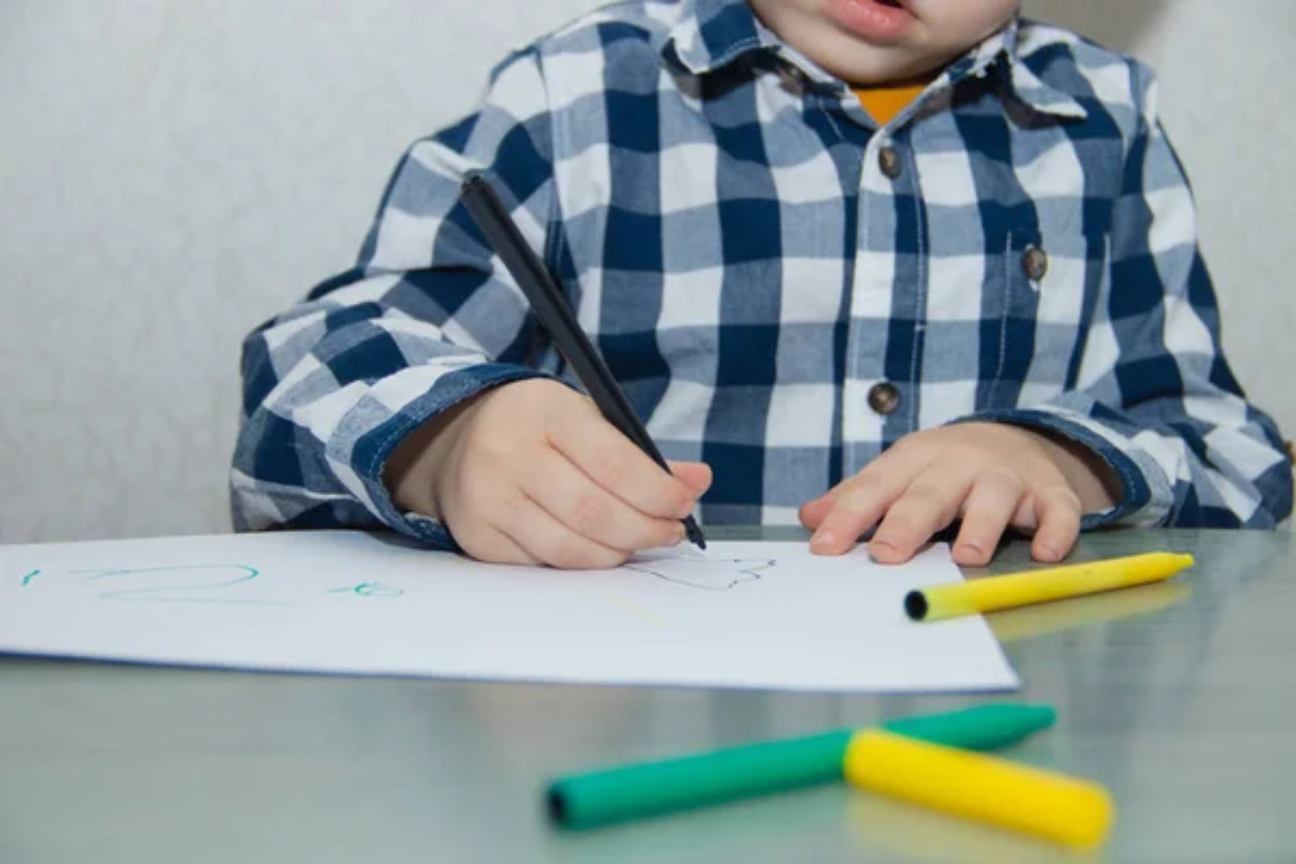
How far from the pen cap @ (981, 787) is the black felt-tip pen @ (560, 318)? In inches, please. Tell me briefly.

Roughly 12 in in a straight line.

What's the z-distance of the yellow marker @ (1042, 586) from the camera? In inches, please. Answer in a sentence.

The depth is 28 in.

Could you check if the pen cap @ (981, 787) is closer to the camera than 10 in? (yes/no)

No.

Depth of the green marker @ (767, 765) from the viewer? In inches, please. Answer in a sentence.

The depth is 21 in.

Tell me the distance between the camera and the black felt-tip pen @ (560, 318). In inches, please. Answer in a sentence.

It's about 30 in away.

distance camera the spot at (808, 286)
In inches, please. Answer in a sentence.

It's roughly 42 in from the lens.

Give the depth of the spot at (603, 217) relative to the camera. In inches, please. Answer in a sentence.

I'd estimate 42 in.

